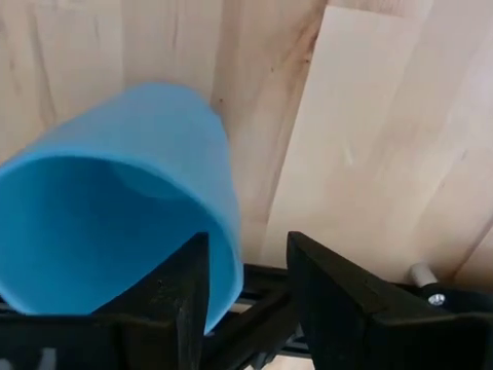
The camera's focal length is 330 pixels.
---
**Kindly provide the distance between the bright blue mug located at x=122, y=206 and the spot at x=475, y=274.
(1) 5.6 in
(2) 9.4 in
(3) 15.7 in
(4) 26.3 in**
(2) 9.4 in

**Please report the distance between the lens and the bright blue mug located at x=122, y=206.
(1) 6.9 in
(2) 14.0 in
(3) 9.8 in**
(1) 6.9 in

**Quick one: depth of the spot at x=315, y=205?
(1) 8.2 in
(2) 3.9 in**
(1) 8.2 in

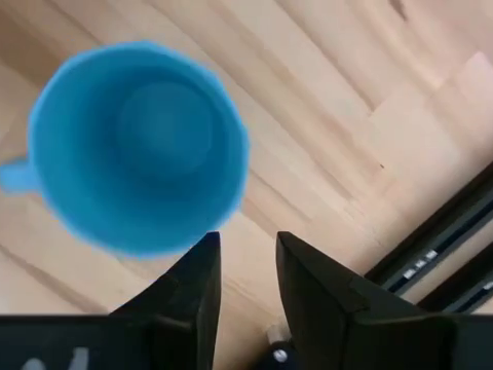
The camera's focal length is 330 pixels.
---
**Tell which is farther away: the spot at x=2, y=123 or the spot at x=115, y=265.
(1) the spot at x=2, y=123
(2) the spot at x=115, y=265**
(2) the spot at x=115, y=265

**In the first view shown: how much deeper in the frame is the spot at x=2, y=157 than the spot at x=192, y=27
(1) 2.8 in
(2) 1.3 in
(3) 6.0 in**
(2) 1.3 in

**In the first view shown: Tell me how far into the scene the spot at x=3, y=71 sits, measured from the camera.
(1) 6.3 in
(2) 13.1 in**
(1) 6.3 in

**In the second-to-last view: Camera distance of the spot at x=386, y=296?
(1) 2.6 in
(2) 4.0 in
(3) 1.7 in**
(1) 2.6 in

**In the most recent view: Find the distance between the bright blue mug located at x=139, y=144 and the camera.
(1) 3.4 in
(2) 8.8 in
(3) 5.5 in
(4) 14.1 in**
(2) 8.8 in

